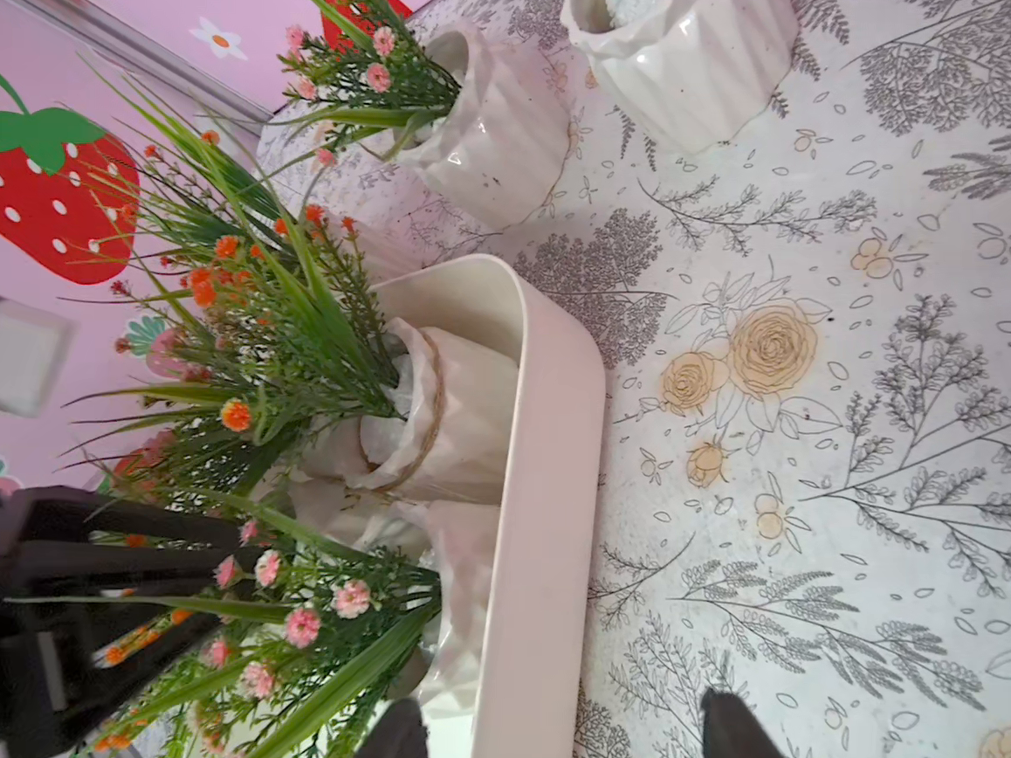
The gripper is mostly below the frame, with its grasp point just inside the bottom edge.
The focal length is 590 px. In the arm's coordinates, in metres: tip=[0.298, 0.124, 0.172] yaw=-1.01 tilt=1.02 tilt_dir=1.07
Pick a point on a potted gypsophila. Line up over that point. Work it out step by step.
Potted gypsophila: pixel (677, 16)
Going straight down, the gripper lands at: (841, 690)
Error right in the image ≈ -0.006 m
Error up in the image ≈ 0.245 m
Image right, in the arm's axes = (cos(yaw), sin(yaw)) = (cos(-1.01), sin(-1.01)) = (0.532, -0.847)
Image up, in the arm's axes = (-sin(yaw), cos(yaw)) = (0.847, 0.532)
Move = error right × image right + error up × image up = -0.006 × (0.532, -0.847) + 0.245 × (0.847, 0.532) = (0.204, 0.135) m
Target = tip + move = (0.298, 0.124) + (0.204, 0.135) = (0.502, 0.259) m
Length of the move = √(0.204² + 0.135²) = 0.245 m
Lined up already (within 0.02 m)? 0.245 ≥ 0.02, so no
